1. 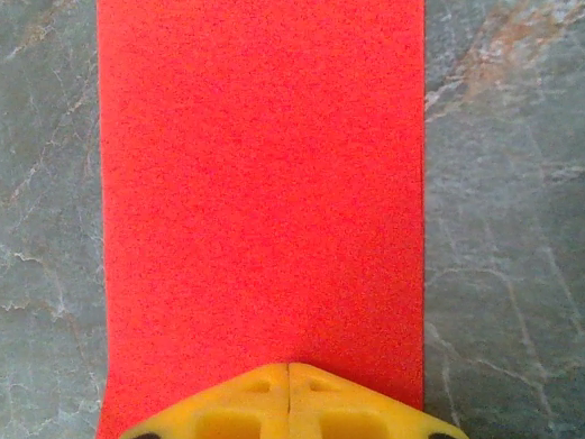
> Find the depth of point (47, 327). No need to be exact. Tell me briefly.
Roughly 0.13 m.
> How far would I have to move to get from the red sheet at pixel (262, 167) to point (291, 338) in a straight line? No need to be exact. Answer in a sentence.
I'd say 0.03 m.
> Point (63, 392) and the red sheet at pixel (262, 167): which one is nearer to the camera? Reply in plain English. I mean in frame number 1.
The red sheet at pixel (262, 167), by the look of it.
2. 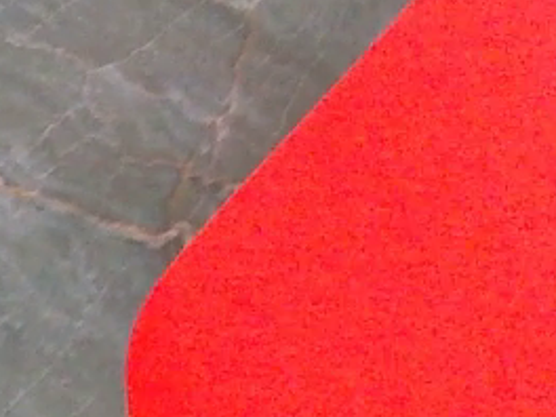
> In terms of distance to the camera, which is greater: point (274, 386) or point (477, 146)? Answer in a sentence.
It's point (477, 146).
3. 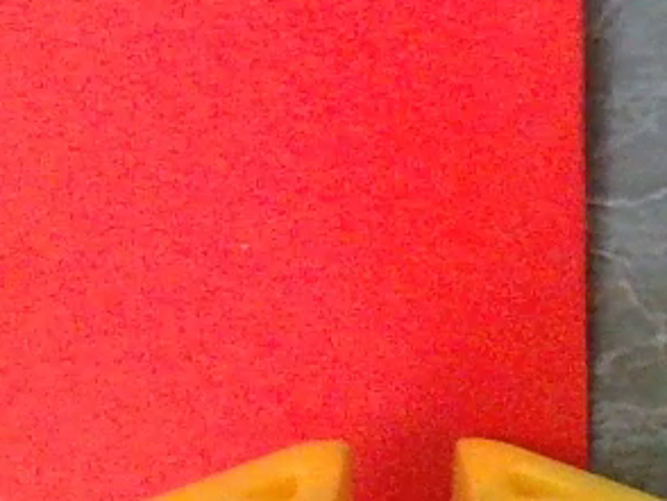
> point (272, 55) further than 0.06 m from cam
yes
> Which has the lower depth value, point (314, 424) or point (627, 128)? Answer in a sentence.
The nearer one is point (627, 128).
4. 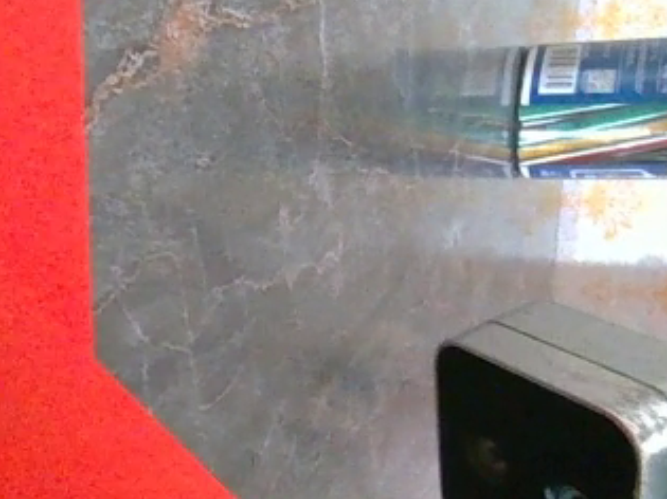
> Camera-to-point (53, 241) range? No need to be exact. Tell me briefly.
Around 0.10 m.
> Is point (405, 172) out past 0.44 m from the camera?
no
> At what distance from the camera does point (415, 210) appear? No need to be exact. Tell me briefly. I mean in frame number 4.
Around 0.28 m.
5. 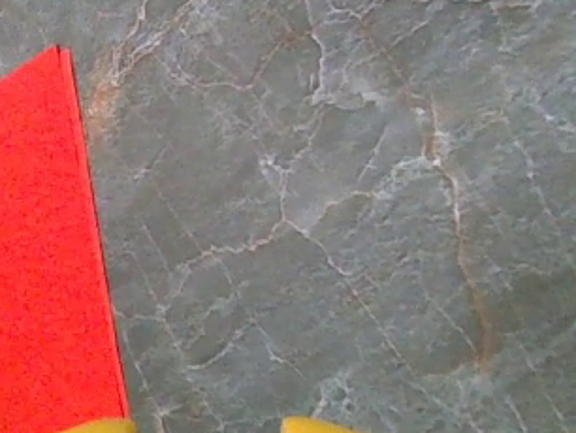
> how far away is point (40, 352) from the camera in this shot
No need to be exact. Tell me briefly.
0.19 m.
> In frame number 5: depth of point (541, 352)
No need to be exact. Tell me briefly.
Estimated at 0.11 m.
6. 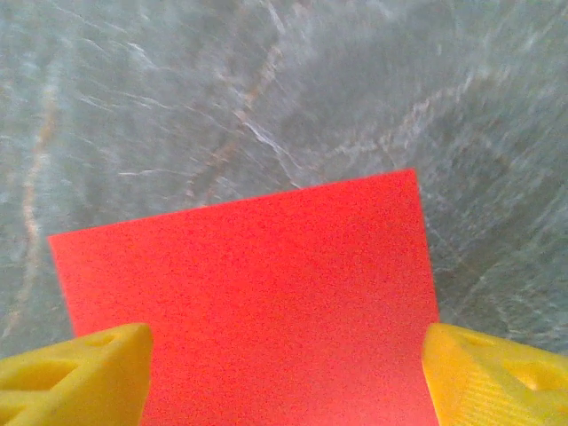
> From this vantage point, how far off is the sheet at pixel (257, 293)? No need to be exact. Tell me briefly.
About 0.13 m from the camera.
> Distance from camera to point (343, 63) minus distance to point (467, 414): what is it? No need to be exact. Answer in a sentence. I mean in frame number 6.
It's 0.03 m deeper.
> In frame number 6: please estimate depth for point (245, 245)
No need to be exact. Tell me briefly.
Maybe 0.13 m.
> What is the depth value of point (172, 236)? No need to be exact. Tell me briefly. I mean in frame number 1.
0.09 m or so.
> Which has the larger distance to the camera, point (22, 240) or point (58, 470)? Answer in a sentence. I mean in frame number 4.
I think point (22, 240).
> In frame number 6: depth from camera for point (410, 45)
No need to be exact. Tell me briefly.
Approximately 0.10 m.
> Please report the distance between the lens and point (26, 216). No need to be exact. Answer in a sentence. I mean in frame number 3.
That's 0.12 m.
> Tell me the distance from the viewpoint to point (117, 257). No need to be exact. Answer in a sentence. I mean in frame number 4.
That's 0.12 m.
